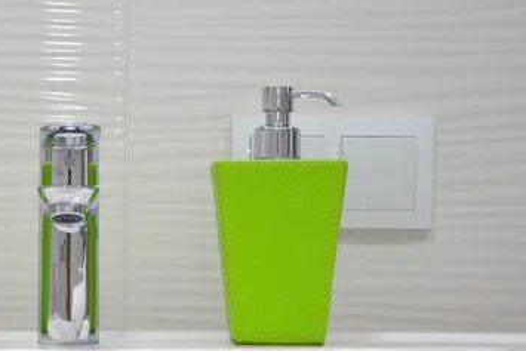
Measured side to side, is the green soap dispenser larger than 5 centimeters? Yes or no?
Yes.
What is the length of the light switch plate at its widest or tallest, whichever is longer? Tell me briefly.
Around 16.0 centimeters long.
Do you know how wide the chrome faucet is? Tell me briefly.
About 3.9 centimeters, judging by the image.
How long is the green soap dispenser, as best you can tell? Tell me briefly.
17.7 centimeters.
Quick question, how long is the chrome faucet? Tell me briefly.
Looks like 14.8 centimeters.
